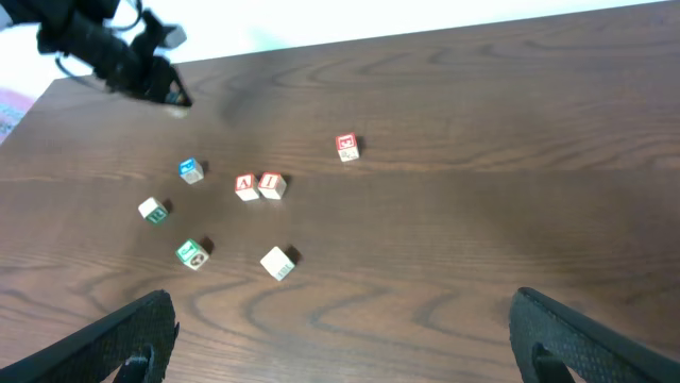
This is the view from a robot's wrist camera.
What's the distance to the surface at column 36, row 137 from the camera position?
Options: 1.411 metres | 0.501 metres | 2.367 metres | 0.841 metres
0.841 metres
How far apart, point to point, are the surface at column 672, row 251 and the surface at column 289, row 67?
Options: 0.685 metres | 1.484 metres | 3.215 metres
0.685 metres
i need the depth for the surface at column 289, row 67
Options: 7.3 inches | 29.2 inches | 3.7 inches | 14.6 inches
29.2 inches
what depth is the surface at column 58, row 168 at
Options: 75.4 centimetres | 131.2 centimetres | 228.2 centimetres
75.4 centimetres
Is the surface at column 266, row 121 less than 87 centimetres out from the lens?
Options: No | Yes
Yes
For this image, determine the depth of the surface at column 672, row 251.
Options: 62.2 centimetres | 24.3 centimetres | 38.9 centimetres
38.9 centimetres
